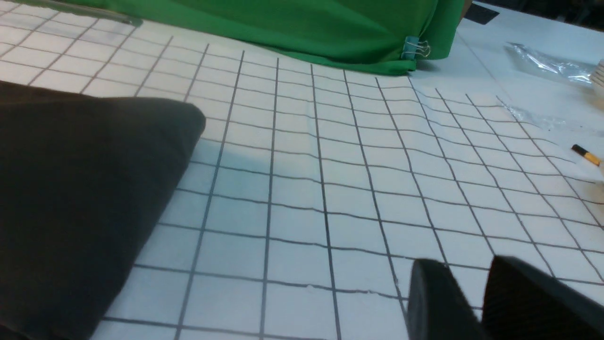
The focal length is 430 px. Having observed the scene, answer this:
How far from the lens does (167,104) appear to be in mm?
329

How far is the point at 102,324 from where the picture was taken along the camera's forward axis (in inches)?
9.46

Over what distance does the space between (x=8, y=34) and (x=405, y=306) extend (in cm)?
50.8

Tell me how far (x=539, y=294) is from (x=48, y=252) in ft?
0.738

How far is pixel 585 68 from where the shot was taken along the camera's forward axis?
872 millimetres

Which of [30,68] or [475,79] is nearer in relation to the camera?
[30,68]

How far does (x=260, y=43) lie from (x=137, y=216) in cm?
41.3

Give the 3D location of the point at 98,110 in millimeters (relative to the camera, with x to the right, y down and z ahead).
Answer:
(-148, -47, 301)

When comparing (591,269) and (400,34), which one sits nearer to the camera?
(591,269)

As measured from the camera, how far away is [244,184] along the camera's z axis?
364mm

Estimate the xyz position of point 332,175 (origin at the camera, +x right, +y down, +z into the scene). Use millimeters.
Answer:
(20, -2, 403)

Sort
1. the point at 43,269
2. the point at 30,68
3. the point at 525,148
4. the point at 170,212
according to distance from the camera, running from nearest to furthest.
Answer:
1. the point at 43,269
2. the point at 170,212
3. the point at 30,68
4. the point at 525,148

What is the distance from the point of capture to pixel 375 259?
1.074ft

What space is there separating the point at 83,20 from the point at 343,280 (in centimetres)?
48.3

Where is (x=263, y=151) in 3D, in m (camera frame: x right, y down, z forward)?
(-0.046, -0.025, 0.408)

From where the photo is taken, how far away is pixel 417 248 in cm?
34.9

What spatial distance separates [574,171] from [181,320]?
1.578 feet

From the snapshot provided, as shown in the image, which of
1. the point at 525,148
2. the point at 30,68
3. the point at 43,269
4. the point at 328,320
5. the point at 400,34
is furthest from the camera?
the point at 400,34

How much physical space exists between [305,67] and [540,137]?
0.329 metres

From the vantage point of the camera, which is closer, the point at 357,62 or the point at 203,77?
the point at 203,77

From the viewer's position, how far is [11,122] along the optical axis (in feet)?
0.912

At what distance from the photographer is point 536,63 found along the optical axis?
0.826m

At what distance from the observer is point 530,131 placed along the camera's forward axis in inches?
22.92
